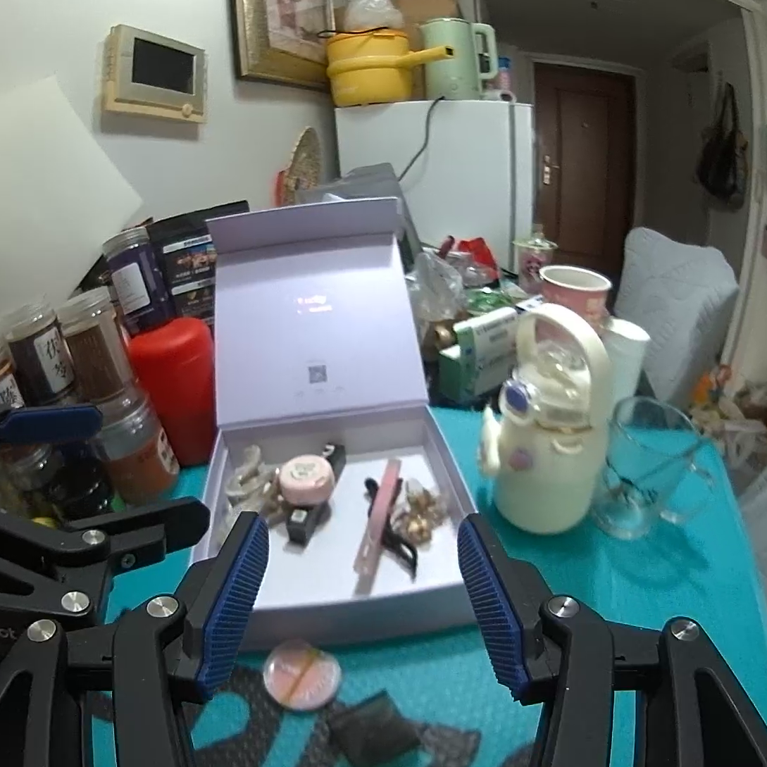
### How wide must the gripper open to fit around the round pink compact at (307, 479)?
~4.9 cm.

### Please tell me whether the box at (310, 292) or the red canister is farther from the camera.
The box.

